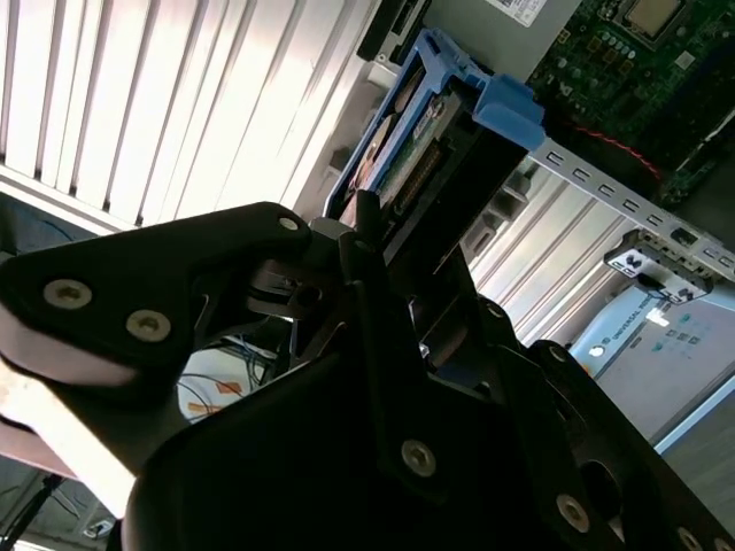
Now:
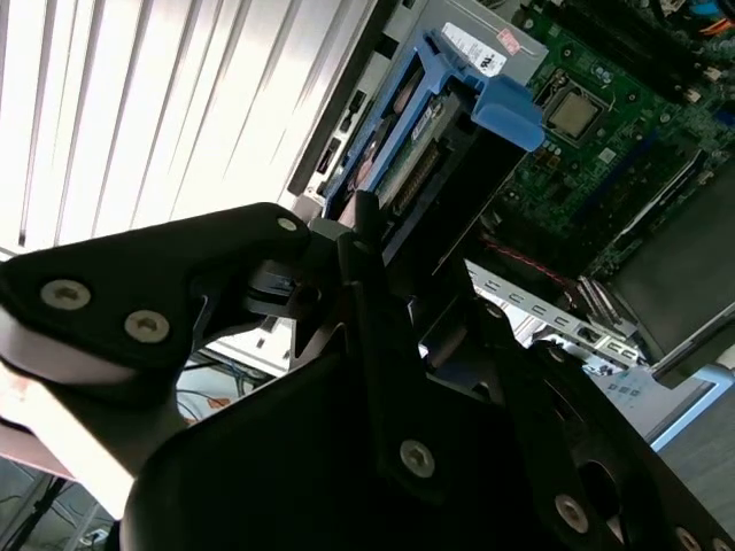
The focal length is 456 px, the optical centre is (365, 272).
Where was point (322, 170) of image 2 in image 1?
[398, 29]
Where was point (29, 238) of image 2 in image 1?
[46, 170]
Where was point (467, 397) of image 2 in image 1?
on the gripper
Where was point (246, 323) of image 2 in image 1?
on the gripper
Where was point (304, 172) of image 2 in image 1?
[378, 32]
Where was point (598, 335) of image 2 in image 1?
[694, 238]
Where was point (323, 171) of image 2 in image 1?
[399, 31]
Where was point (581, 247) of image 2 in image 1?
[656, 161]
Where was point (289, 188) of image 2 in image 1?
[360, 53]
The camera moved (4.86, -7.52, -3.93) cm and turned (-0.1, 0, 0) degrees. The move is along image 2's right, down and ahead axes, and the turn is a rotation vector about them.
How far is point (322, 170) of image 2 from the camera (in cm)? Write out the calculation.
Match in image 1: (398, 29)
Lens distortion: small
Corrected for the turn = (398, 29) rotated by (0.1, 0, 0) degrees = (398, 28)
Disparity in y = 28 - 170 = -142 px
Pixels from centre = 28 - 272 = -244 px
Depth = (focal length × move down - pixels from centre × move ahead) / disparity = (456 × (-7.52) - (-244) × (-3.93)) / (-142) = (-3429.12 - 958.92) / (-142) = -4388.04 / (-142) = 30.9 cm
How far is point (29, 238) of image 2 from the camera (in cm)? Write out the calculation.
Match in image 1: (46, 170)
Lens distortion: small
Corrected for the turn = (46, 170) rotated by (0.1, 0, 0) degrees = (46, 169)
Disparity in y = 169 - 238 = -69 px
Pixels from centre = 169 - 272 = -103 px
Depth = (focal length × move down - pixels from centre × move ahead) / disparity = (456 × (-7.52) - (-103) × (-3.93)) / (-69) = (-3429.12 - 404.79) / (-69) = -3833.91 / (-69) = 55.6 cm
